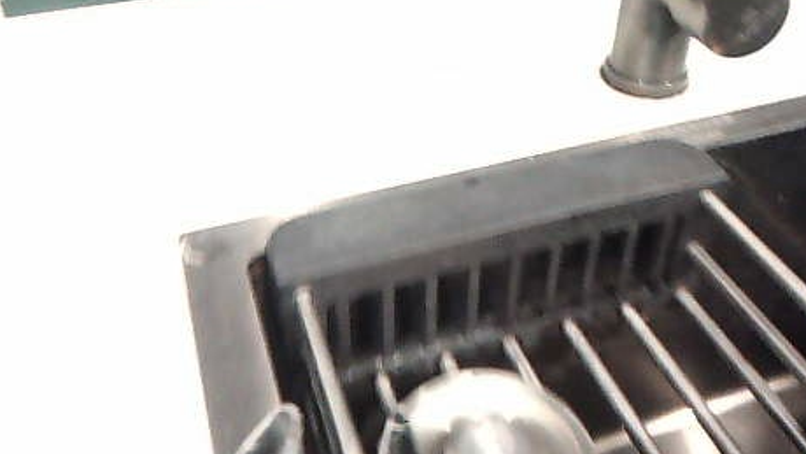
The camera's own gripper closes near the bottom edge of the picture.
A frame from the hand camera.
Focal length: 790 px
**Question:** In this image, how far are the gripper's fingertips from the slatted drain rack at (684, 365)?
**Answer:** Approx. 32.4 centimetres

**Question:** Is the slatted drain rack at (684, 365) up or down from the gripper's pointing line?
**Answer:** Down

